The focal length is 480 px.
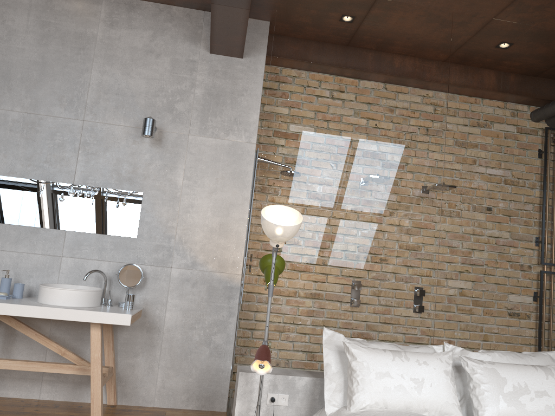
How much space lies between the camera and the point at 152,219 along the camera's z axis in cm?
397

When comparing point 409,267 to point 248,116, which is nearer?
point 409,267

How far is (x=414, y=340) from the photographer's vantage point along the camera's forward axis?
3.50 meters

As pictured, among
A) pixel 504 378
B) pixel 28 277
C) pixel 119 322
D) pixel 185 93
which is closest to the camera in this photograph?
pixel 504 378

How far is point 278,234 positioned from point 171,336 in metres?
1.60

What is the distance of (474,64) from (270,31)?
1.83 meters

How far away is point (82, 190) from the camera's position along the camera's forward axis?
3.92 m

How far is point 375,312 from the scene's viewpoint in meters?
3.49

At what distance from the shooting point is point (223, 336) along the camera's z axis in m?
3.94

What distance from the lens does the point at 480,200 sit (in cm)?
370

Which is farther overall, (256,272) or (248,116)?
(248,116)

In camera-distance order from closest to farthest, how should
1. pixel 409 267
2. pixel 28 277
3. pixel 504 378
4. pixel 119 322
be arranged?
1. pixel 504 378
2. pixel 119 322
3. pixel 409 267
4. pixel 28 277

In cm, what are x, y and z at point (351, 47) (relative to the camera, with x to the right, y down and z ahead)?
(57, -123, 370)

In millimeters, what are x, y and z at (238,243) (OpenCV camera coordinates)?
(-330, 299, 4042)

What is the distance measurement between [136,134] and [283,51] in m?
1.41

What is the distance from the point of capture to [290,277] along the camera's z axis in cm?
344

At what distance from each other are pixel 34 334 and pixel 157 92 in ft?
6.98

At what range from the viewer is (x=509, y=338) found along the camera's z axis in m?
3.60

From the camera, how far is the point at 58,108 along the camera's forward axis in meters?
3.97

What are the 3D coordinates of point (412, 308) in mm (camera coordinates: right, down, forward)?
(994, 739, 3531)

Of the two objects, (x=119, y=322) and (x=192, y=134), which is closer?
(x=119, y=322)

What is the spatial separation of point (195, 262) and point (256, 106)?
4.71 feet

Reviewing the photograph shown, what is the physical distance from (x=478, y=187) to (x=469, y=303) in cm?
88
